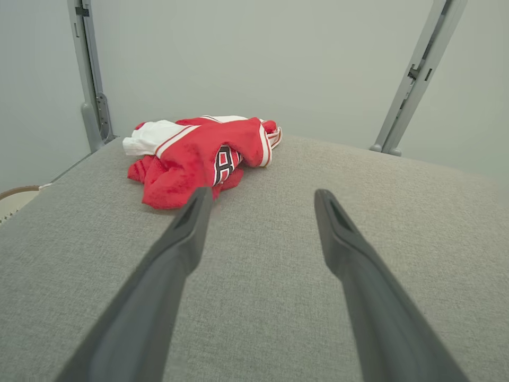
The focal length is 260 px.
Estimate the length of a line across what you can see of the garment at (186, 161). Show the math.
Physical size ≈ 18.5 cm
Endpoints: (128, 168), (271, 153)
Apparent size = √((271 - 128)² + (168 - 153)²) = 144 px
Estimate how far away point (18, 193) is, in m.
0.572
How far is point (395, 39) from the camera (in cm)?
70.2
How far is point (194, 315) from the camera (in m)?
0.206
